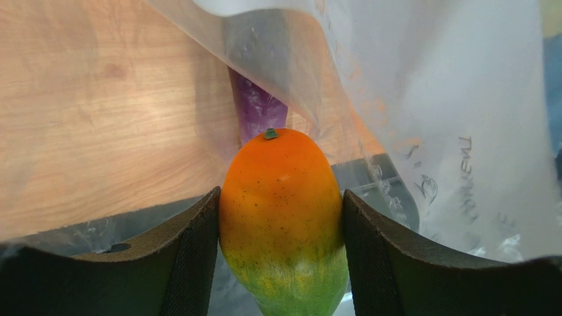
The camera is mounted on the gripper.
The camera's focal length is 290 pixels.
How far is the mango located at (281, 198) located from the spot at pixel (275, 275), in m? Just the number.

0.033

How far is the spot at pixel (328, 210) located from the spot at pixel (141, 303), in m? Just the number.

0.083

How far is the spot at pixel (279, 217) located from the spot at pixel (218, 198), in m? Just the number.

0.034

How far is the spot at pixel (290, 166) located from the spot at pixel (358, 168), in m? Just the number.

0.187

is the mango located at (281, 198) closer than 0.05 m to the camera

nope

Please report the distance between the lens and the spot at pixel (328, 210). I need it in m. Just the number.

0.128

